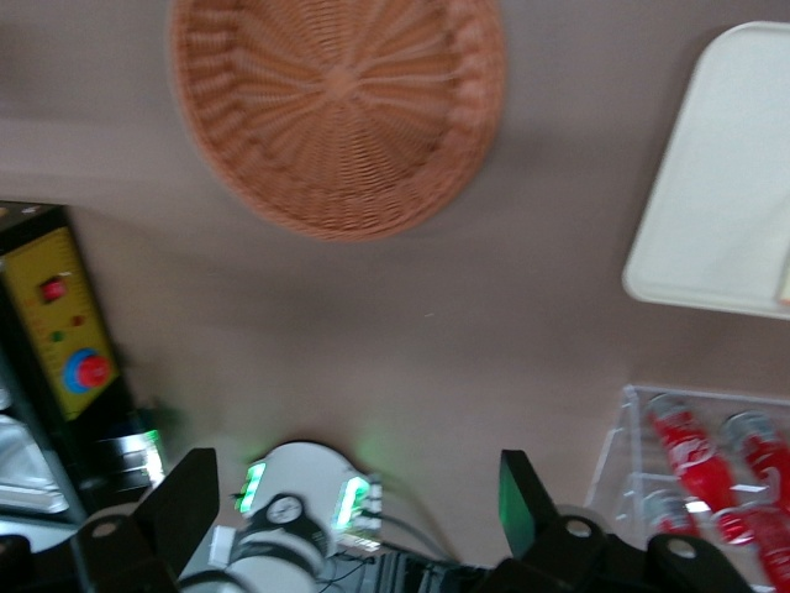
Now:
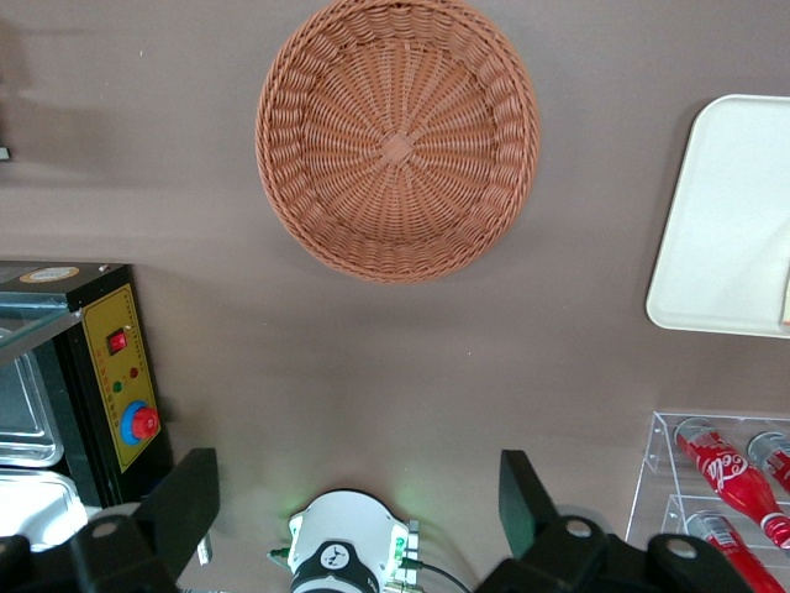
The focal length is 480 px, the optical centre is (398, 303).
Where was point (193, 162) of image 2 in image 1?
[117, 92]
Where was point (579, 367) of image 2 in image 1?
[547, 335]
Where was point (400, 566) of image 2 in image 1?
[360, 515]
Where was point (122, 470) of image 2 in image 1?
[71, 417]
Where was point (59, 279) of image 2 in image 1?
out of view
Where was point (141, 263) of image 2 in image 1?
[76, 205]
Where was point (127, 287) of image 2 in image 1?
[63, 230]
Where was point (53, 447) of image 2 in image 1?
[2, 393]
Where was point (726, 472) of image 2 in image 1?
[690, 457]
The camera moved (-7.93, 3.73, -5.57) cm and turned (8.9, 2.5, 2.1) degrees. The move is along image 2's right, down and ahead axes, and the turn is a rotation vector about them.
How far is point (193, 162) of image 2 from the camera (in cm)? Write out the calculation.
Same point in image 1: (117, 92)
Lens distortion: small
Corrected for the turn = (117, 92) rotated by (-8.9, -2.5, -2.1) degrees = (98, 182)
Disparity in x = 98 - 193 = -95 px
Pixels from centre = 98 - 398 = -300 px
Depth = (focal length * move right - pixels from centre * move ahead) / disparity = (480 * (-7.93) - (-300) * (-5.57)) / (-95) = (-3806.4 - 1671) / (-95) = -5477.4 / (-95) = 57.7 cm
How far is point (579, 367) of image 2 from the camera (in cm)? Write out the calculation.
Same point in image 1: (547, 335)
Lens distortion: small
Corrected for the turn = (547, 335) rotated by (-8.9, -2.5, -2.1) degrees = (530, 405)
Disparity in x = 530 - 579 = -49 px
Pixels from centre = 530 - 398 = 132 px
Depth = (focal length * move right - pixels from centre * move ahead) / disparity = (480 * (-7.93) - 132 * (-5.57)) / (-49) = (-3806.4 - (-735.24)) / (-49) = -3071.16 / (-49) = 62.7 cm
